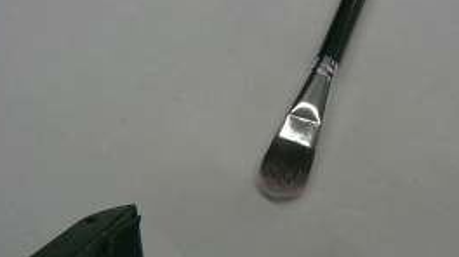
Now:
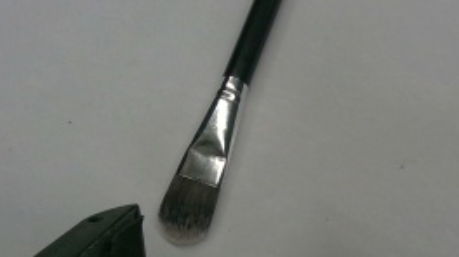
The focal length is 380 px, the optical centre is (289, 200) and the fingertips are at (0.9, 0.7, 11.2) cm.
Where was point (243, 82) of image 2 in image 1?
[335, 62]
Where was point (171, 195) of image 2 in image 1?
[271, 154]
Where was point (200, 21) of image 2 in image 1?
[293, 18]
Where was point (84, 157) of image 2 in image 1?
[189, 125]
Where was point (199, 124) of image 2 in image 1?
[295, 97]
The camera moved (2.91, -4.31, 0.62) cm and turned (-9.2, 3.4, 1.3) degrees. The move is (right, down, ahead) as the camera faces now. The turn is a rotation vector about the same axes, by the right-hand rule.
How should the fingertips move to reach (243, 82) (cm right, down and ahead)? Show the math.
Same point in image 1: (335, 62)
Lens distortion: small
With the camera's turn undone = (335, 62) rotated by (9.2, -3.4, -1.3) degrees = (311, -12)
Disparity in y = -12 - 82 = -94 px
Pixels from centre = -12 - 200 = -212 px
Depth = (focal length * move down - pixels from centre * move ahead) / disparity = (380 * (-4.31) - (-212) * 0.62) / (-94) = (-1637.8 - (-131.44)) / (-94) = -1506.36 / (-94) = 16.0 cm
Right of the camera = (x - centre x) * depth / focal length = (243 - 289) * 16.0 / 380 = -1.9 cm
Down from the camera = (y - centre y) * depth / focal length = (82 - 200) * 16.0 / 380 = -5.0 cm
From the fingertips = (right, down, depth) - fingertips = (-1.9, -5.0, 16.0) - (0.9, 0.7, 11.2) = (-2.8, -5.7, 4.8) cm
Between the fingers? no
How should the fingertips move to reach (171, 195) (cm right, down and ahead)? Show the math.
Same point in image 1: (271, 154)
Lens distortion: small
With the camera's turn undone = (271, 154) rotated by (9.2, -3.4, -1.3) degrees = (245, 91)
Disparity in y = 91 - 195 = -104 px
Pixels from centre = 91 - 200 = -109 px
Depth = (focal length * move down - pixels from centre * move ahead) / disparity = (380 * (-4.31) - (-109) * 0.62) / (-104) = (-1637.8 - (-67.58)) / (-104) = -1570.22 / (-104) = 15.1 cm
Right of the camera = (x - centre x) * depth / focal length = (171 - 289) * 15.1 / 380 = -4.7 cm
Down from the camera = (y - centre y) * depth / focal length = (195 - 200) * 15.1 / 380 = -0.2 cm
From the fingertips = (right, down, depth) - fingertips = (-4.7, -0.2, 15.1) - (0.9, 0.7, 11.2) = (-5.6, -0.9, 3.9) cm
Between the fingers? no
